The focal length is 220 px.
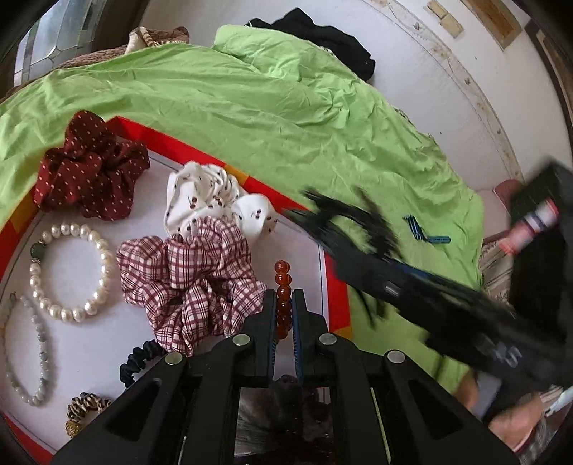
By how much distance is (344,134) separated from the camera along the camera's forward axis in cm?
48.0

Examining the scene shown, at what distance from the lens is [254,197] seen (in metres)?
0.161

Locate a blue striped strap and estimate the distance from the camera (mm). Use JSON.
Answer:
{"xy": [440, 239], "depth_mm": 513}

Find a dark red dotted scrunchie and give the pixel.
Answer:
[90,172]

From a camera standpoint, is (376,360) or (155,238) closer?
(376,360)

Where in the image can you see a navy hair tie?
(140, 361)

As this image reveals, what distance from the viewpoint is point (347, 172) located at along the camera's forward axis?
42.0cm

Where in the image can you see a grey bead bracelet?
[32, 354]

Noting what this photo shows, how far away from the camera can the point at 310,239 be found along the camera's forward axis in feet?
0.784

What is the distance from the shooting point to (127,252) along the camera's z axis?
3.67 inches

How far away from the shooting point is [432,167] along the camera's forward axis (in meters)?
0.520

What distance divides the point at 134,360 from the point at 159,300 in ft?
0.128

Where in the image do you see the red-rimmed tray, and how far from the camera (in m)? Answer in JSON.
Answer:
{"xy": [338, 297], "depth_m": 0.196}

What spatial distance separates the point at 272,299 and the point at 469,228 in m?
0.780

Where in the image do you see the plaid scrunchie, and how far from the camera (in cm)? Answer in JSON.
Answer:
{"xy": [190, 275], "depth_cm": 10.7}

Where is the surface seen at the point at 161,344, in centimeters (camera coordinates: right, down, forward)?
(-6.3, 5.4, 9.0)

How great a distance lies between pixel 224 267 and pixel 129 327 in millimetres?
72

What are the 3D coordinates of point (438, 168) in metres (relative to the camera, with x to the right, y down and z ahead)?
(0.476, -0.220, 0.537)

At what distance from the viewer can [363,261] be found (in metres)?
0.109

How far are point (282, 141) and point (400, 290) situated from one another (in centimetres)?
31.6

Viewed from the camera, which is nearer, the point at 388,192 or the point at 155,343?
the point at 155,343

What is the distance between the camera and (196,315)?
0.100m

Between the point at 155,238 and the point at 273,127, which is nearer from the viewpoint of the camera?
the point at 155,238
